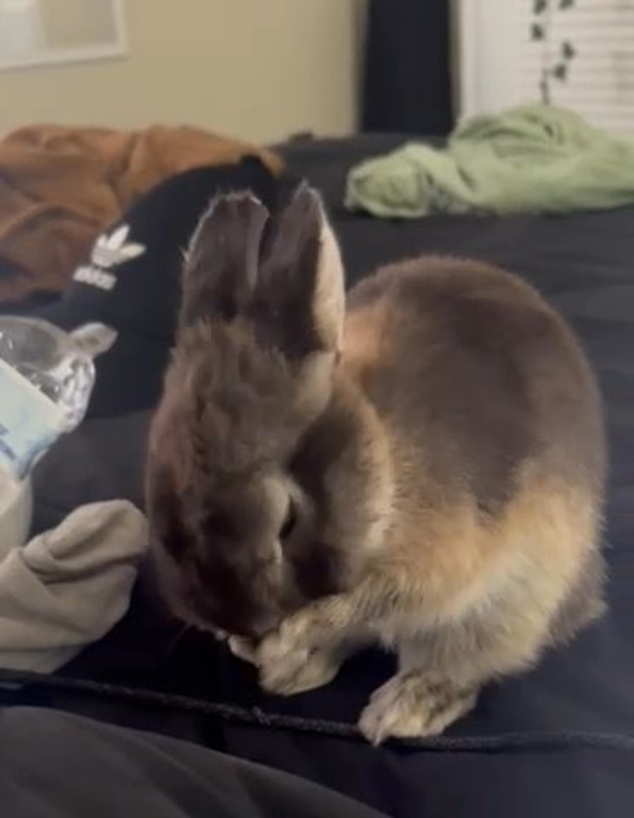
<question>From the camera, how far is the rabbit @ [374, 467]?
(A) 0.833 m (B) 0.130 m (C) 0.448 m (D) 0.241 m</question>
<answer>(A) 0.833 m</answer>
